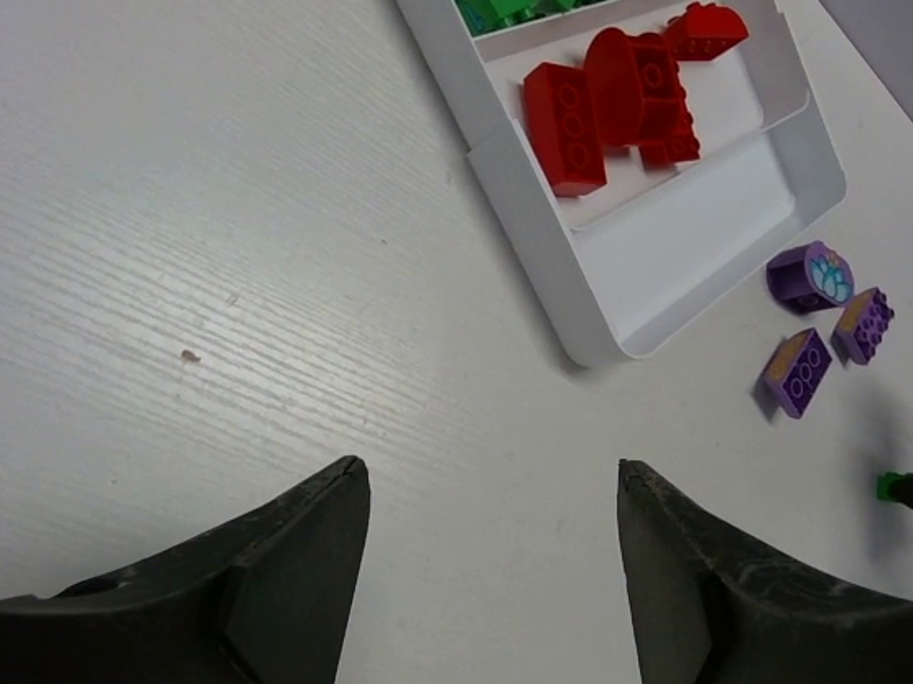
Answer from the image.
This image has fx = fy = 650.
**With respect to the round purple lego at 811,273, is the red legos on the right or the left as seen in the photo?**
left

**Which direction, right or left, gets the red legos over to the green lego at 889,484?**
right

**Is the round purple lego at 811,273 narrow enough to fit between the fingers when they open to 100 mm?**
yes

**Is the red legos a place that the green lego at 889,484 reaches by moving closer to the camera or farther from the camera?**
closer

